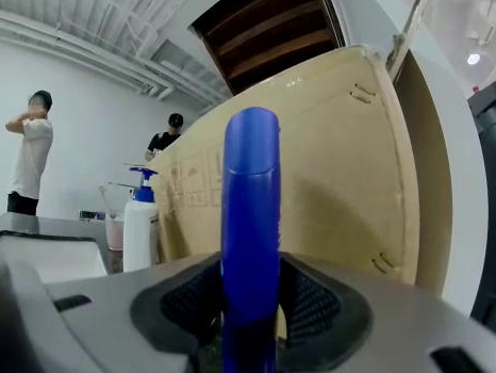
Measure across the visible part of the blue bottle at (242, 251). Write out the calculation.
Real span ≈ 2.8 cm
Edge pixels: (221, 251), (279, 251)
Apparent span = 279 − 221 = 58 px
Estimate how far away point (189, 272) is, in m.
0.068
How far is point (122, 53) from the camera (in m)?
1.657
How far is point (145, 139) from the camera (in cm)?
224.2
